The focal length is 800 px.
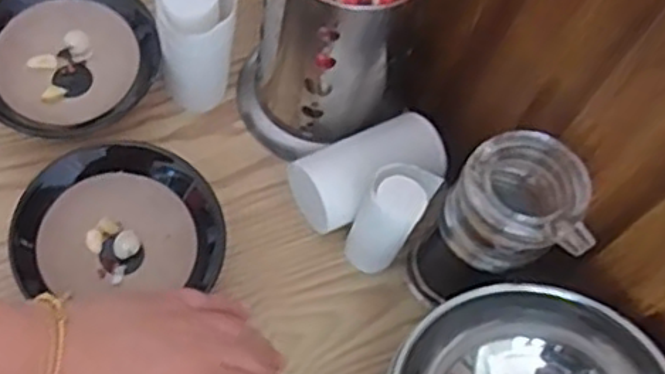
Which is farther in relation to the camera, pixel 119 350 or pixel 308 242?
pixel 308 242

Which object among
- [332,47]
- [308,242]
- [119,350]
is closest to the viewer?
[119,350]

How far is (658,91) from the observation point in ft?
1.311

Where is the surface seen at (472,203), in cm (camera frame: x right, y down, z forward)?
(7.1, 1.0, 44.7)

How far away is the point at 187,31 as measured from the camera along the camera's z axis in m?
0.514

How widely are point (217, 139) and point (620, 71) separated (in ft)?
0.897

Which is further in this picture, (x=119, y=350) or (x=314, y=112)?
(x=314, y=112)

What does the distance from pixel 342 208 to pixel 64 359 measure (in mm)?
232

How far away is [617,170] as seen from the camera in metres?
0.442

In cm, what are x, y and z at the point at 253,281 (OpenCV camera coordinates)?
(-5.4, 6.4, 53.8)

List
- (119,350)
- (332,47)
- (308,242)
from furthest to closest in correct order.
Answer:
(308,242)
(332,47)
(119,350)

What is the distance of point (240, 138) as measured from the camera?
0.586 meters

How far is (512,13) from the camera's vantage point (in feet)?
1.556

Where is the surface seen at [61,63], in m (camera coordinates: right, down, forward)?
(-0.203, -0.094, 0.579)

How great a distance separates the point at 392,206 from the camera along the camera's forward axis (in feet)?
1.583

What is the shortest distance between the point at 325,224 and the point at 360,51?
0.113 meters

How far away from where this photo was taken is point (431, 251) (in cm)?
52.5

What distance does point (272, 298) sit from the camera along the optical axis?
21.12 inches

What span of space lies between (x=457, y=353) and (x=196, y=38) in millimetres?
251

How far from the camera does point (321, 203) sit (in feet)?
1.742

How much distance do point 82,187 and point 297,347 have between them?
178mm

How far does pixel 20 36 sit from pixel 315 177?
0.804 feet
